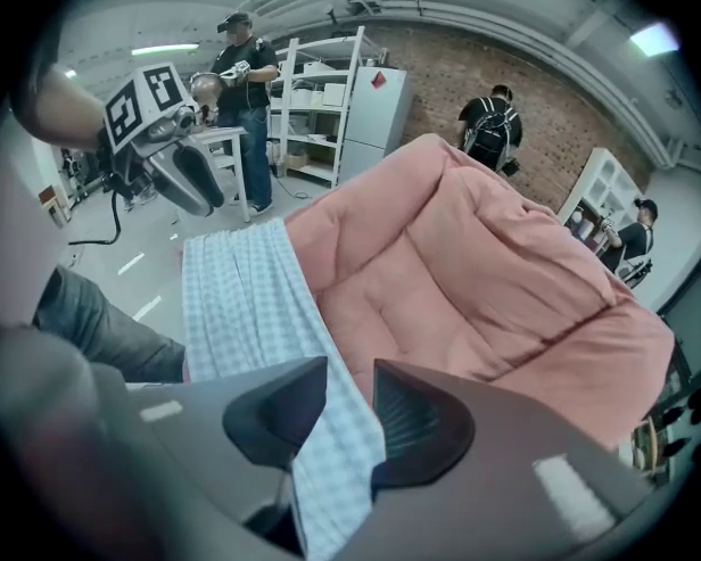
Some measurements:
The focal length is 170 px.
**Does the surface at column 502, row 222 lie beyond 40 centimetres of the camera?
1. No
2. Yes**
1

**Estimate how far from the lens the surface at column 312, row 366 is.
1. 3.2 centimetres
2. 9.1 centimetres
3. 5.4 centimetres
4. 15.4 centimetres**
2

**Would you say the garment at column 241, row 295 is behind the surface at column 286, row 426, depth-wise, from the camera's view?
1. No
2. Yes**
2

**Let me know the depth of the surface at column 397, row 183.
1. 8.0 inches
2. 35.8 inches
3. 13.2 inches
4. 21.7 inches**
3

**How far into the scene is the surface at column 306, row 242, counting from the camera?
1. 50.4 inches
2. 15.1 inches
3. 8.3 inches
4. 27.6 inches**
2

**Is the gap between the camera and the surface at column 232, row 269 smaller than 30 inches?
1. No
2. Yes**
2

